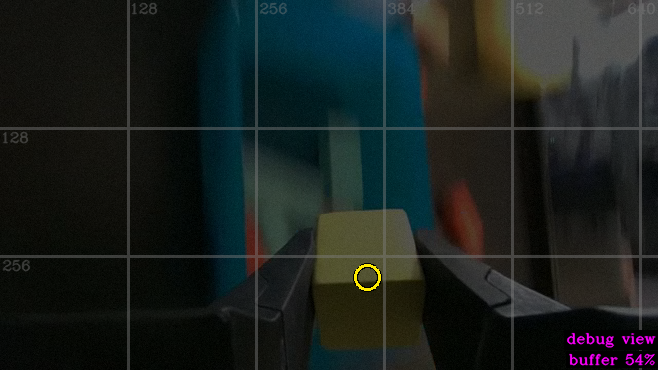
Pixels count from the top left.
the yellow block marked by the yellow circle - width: 2.7 centimetres
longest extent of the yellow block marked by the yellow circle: 4.0 centimetres
